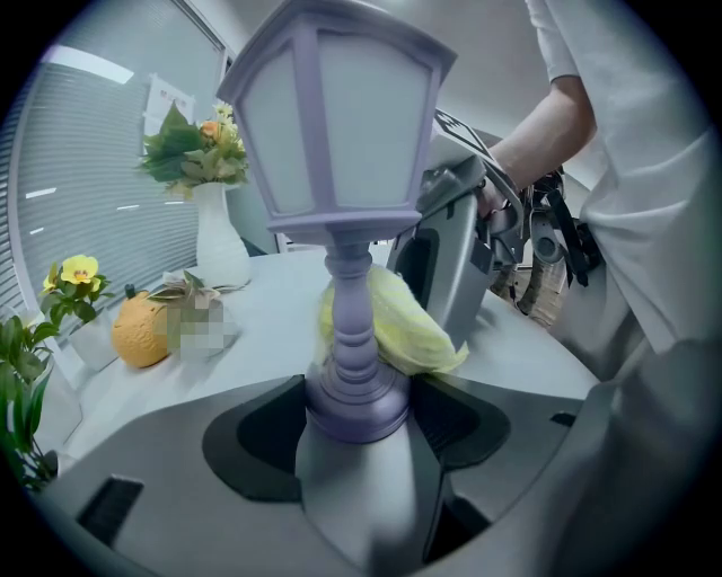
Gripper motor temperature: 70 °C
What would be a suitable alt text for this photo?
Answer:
Fisheye view of a lilac lantern between gripper jaws, with a white table behind it.
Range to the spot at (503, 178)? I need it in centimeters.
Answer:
8.8
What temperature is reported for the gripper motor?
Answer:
70 °C
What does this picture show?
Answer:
A wide-angle gripper view shows a purple lantern-shaped lamp in front of a white table with flowers and other objects, while a person stands at the right.
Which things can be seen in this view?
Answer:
A lantern-shaped lamp, a white vase of flowers, potted plants, an orange round object, something crumpled and yellow, a grey device, window blinds and part of a person are in view.
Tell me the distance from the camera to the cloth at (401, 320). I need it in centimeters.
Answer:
7.9
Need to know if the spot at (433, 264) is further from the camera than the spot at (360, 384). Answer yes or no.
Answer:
yes
